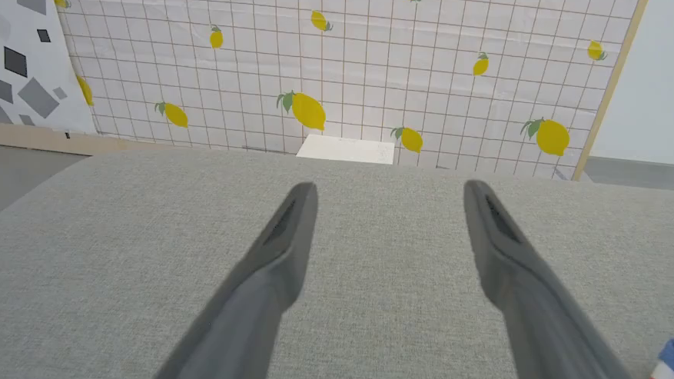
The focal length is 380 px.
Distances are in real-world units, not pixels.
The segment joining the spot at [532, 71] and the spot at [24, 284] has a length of 86.9 cm.
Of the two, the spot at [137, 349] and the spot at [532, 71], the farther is the spot at [532, 71].
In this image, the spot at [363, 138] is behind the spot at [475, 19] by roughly 19.9 cm.
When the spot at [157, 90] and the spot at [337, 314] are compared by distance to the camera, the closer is the spot at [337, 314].
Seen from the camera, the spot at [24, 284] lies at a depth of 26.7 cm.
